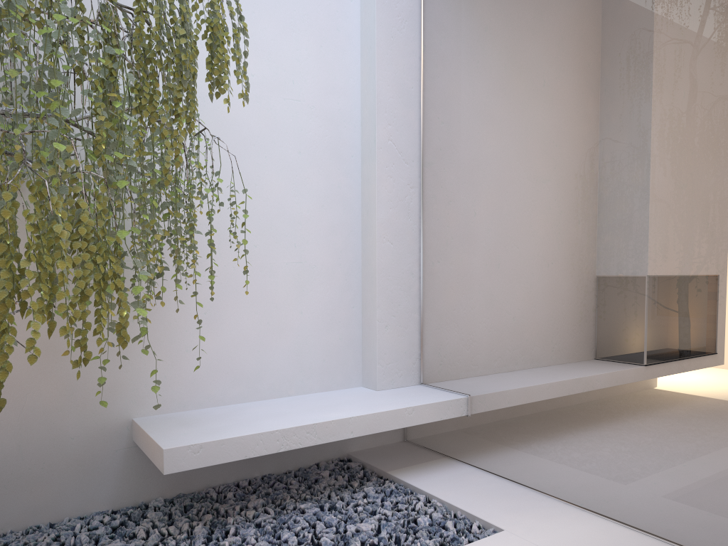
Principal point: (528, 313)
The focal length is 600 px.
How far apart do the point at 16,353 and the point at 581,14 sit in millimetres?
2780

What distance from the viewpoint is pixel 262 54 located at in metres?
3.12

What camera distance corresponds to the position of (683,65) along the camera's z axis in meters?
2.21

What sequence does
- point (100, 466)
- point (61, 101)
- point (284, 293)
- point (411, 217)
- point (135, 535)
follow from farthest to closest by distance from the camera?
point (411, 217)
point (284, 293)
point (100, 466)
point (135, 535)
point (61, 101)

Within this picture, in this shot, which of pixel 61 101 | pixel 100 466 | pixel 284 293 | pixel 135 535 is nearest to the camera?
pixel 61 101

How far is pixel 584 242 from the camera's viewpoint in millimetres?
2611

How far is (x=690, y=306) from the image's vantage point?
2.23m

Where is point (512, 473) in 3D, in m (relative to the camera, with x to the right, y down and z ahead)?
(-0.09, 0.81, 3.03)

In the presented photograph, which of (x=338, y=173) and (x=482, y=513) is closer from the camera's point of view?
(x=482, y=513)

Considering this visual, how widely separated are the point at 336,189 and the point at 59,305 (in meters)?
2.22

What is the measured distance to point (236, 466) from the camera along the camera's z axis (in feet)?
10.3

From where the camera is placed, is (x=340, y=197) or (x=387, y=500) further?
(x=340, y=197)

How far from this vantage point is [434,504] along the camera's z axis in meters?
2.81

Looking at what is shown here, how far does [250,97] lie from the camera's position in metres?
3.09

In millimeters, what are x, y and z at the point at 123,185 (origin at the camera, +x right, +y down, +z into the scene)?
(-1112, -347, 1616)

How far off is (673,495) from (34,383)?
274 centimetres

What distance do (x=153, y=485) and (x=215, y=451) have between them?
0.75 meters

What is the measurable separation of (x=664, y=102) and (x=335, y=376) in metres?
2.34

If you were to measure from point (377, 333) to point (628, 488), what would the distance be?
1.73m

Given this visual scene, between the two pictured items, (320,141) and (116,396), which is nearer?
(116,396)

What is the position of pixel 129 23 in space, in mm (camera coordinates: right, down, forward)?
(-1295, -919, 1896)

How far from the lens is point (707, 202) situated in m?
2.16

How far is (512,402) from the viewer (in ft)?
9.87
